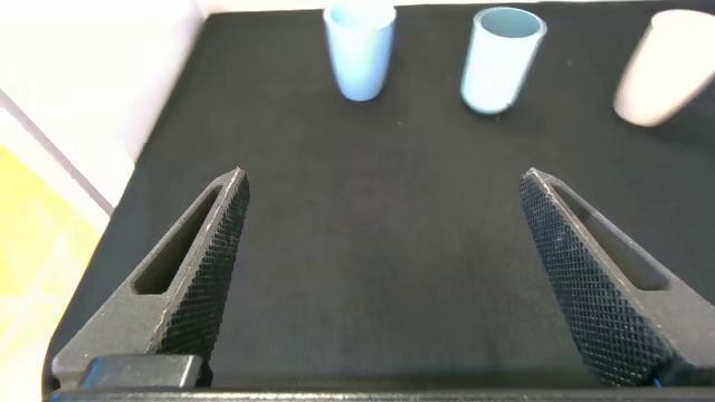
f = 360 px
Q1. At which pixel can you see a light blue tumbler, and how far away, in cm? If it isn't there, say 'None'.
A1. x=359, y=50, 40 centimetres

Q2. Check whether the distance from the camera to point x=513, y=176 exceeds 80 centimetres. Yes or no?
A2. no

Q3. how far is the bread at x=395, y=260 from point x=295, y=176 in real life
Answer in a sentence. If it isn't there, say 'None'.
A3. None

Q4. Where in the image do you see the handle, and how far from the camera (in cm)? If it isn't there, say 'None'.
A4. None

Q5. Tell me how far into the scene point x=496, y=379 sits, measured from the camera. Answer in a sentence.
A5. It's 26 centimetres away.

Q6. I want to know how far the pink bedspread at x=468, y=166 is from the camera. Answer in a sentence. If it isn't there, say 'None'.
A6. None

